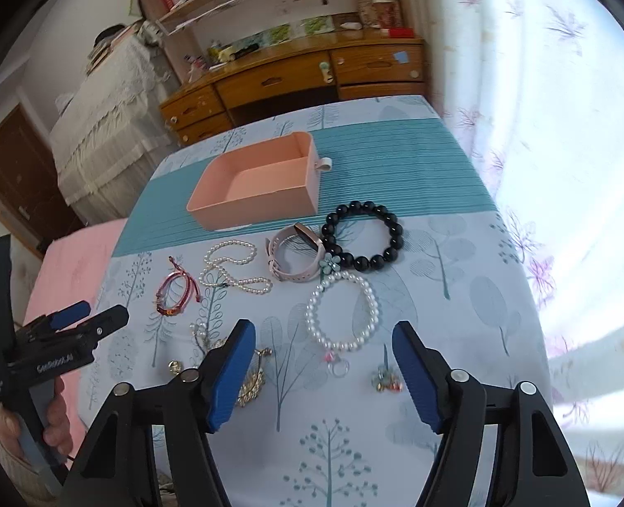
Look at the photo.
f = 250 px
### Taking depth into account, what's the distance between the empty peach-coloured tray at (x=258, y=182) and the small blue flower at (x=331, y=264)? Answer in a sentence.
The distance is about 22.1 centimeters.

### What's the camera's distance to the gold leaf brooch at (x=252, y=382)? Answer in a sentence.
That's 23.0 centimeters.

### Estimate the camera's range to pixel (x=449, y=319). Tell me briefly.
21.2 centimeters or so.

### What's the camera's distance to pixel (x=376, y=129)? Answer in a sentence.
Pixel (x=376, y=129) sits about 41.7 centimeters away.

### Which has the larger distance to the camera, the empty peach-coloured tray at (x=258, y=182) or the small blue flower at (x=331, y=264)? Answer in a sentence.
The empty peach-coloured tray is the more distant one.

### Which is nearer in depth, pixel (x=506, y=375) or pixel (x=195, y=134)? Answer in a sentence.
It's pixel (x=506, y=375).

